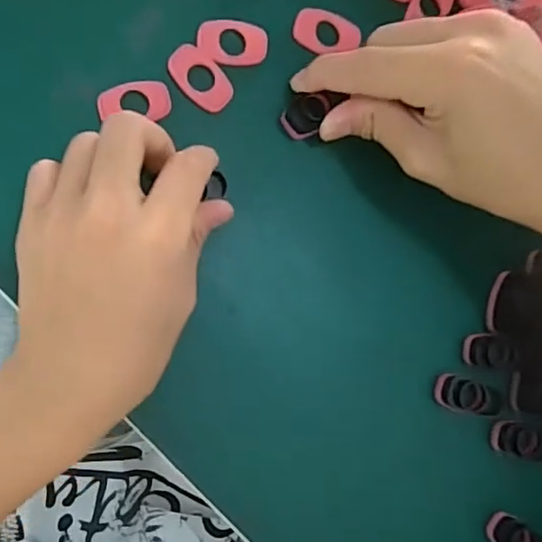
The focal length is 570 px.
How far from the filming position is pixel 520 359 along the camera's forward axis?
1.023 ft

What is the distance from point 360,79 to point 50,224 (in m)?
0.14

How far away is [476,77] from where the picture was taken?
22.5 centimetres

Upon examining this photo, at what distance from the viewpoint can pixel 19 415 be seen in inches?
8.30

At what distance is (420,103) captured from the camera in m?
0.24

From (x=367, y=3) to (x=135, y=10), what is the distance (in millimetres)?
113

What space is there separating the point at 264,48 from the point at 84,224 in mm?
128

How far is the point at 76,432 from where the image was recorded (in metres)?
0.21

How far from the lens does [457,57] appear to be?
225 millimetres

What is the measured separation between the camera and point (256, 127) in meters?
0.28

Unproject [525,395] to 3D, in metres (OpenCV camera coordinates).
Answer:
(0.127, 0.065, 0.312)

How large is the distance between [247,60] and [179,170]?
8.2 cm

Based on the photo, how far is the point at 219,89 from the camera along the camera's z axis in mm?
266

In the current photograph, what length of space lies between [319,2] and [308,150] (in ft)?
0.23

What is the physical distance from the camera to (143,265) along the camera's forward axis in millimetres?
193

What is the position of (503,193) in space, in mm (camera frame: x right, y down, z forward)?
(89, -30, 244)

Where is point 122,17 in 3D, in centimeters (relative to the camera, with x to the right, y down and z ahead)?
(-7.0, -11.5, 25.8)
